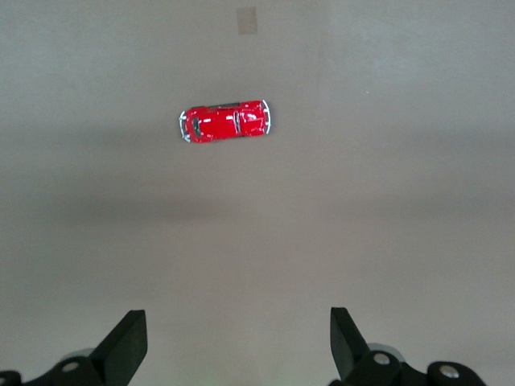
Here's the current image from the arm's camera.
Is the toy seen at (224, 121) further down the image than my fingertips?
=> no
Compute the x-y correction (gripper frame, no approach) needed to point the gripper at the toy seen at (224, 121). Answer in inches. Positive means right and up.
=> -1.4, 5.4
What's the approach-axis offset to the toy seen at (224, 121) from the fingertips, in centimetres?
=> 24.3
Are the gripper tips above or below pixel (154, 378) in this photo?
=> above
